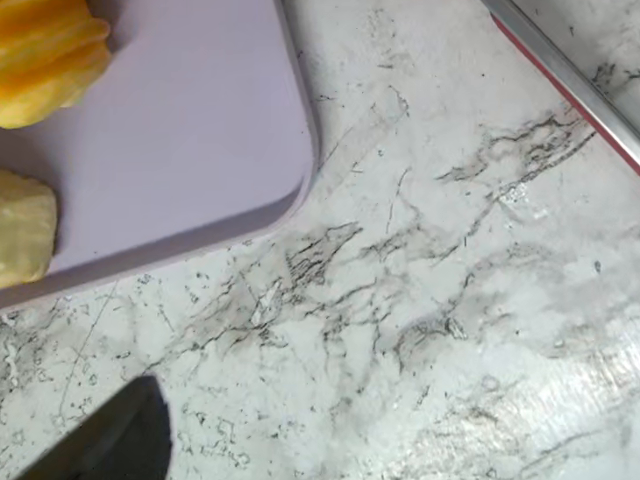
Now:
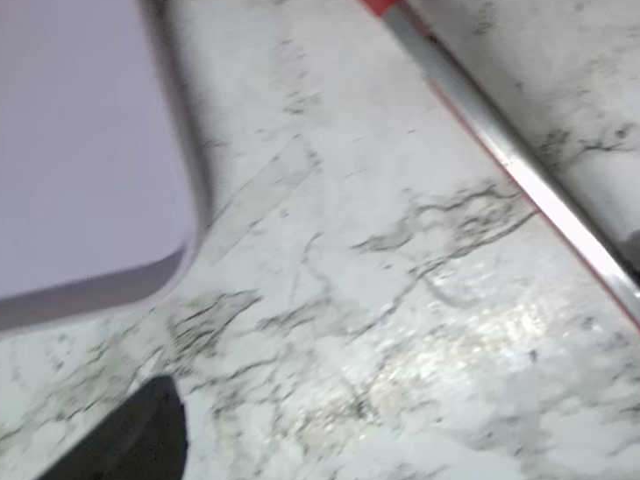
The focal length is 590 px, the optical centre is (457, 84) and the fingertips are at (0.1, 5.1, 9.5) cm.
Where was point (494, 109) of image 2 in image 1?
[554, 46]
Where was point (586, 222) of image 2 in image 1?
[637, 138]
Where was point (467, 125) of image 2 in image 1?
[533, 60]
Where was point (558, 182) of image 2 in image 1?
[612, 106]
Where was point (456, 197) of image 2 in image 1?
[522, 128]
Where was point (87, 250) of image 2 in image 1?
[222, 195]
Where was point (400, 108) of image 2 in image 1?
[473, 56]
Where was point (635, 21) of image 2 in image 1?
out of view
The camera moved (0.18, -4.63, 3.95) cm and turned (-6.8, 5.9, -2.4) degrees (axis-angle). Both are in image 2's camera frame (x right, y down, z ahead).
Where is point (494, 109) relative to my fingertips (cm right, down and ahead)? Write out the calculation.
Match in image 1: (554, 46)
Lens distortion: small
With the camera's turn undone = (554, 46) rotated by (6.8, -5.9, 2.4) degrees = (496, -21)
Parallax in y = -21 - 109 = -130 px
Pixels from centre = -21 - 84 = -105 px
Depth = (focal length * move down - pixels from centre * move ahead) / parallax = (590 * (-4.63) - (-105) * 3.95) / (-130) = (-2731.7 - (-414.75)) / (-130) = -2316.95 / (-130) = 17.8 cm
Right of the camera = (x - centre x) * depth / focal length = (494 - 457) * 17.8 / 590 = 1.1 cm
Down from the camera = (y - centre y) * depth / focal length = (109 - 84) * 17.8 / 590 = 0.8 cm
Offset = (right, down, depth) - fingertips = (1.1, 0.8, 17.8) - (0.1, 5.1, 9.5) = (1.0, -4.3, 8.3) cm
Would the fingertips close on that exact spot? no
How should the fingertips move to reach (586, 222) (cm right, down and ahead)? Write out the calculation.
Match in image 1: (637, 138)
Lens distortion: small
With the camera's turn undone = (637, 138) rotated by (6.8, -5.9, 2.4) degrees = (571, 73)
Parallax in y = 73 - 222 = -149 px
Pixels from centre = 73 - 84 = -11 px
Depth = (focal length * move down - pixels from centre * move ahead) / parallax = (590 * (-4.63) - (-11) * 3.95) / (-149) = (-2731.7 - (-43.45)) / (-149) = -2688.25 / (-149) = 18.0 cm
Right of the camera ~ 4.0 cm
Down from the camera ~ 4.0 cm
Offset = (right, down, depth) - fingertips = (4.0, 4.0, 18.0) - (0.1, 5.1, 9.5) = (3.9, -1.1, 8.5) cm
Would the fingertips close on that exact spot? no
